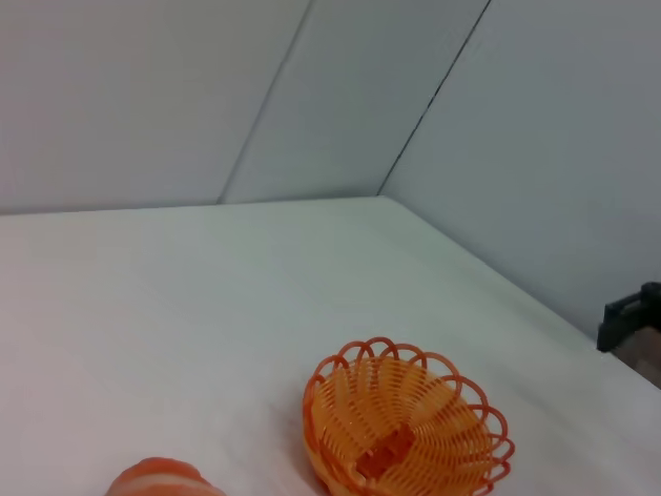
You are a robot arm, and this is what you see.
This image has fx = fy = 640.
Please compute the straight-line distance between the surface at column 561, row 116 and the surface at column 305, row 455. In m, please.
0.622 m
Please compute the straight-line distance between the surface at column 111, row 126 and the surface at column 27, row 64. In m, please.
0.091 m
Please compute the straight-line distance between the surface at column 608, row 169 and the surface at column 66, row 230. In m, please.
0.650 m
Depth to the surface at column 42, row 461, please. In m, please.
0.313 m
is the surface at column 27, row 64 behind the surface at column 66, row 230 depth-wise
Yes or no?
No
